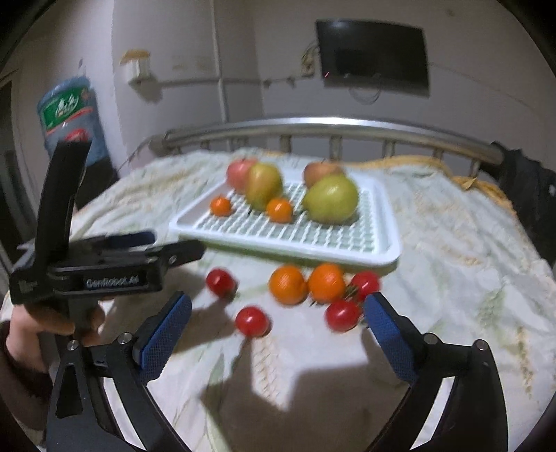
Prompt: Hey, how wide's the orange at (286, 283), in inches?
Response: 1.4in.

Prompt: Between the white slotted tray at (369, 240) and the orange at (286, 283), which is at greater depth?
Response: The white slotted tray.

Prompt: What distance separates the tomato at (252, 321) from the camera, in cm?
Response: 17.1cm.

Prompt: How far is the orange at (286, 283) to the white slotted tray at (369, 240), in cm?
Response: 13.8cm.

